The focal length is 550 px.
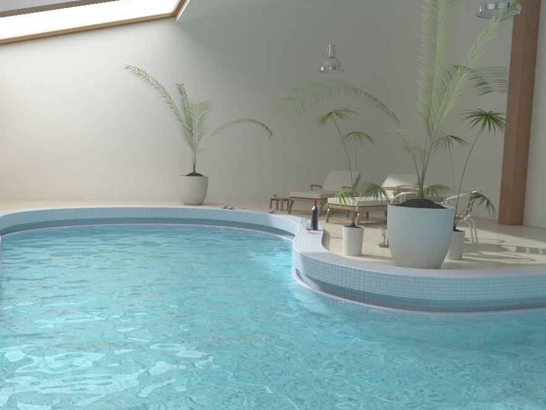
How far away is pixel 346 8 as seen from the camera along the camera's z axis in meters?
14.0

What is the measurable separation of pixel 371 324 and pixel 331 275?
0.95 m

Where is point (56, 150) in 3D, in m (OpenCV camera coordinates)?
(-4.85, -1.23, 12.18)

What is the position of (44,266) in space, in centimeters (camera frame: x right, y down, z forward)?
(-270, 72, 637)

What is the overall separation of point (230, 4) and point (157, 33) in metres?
1.89

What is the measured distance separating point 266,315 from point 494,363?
182cm

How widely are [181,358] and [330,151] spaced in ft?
36.4

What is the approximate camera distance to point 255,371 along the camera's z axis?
3.42 metres

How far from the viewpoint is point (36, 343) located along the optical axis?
3774 millimetres

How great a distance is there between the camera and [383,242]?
7.06 metres

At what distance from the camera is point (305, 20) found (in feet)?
45.0

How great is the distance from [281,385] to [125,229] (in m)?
7.08

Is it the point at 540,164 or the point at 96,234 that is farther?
the point at 540,164

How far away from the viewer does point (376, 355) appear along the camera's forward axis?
149 inches

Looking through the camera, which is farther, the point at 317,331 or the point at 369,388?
the point at 317,331

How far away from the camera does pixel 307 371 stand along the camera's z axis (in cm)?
347

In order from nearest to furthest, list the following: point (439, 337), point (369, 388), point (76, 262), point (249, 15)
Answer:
point (369, 388) < point (439, 337) < point (76, 262) < point (249, 15)

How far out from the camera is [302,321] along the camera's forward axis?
455cm

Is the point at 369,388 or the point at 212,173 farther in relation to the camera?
the point at 212,173

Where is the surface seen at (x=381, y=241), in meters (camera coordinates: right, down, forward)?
(1.48, 0.50, 7.53)

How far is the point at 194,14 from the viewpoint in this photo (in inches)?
483

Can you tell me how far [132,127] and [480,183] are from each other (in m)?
7.72

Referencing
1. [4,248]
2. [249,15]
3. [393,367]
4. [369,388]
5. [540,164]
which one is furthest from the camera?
[249,15]
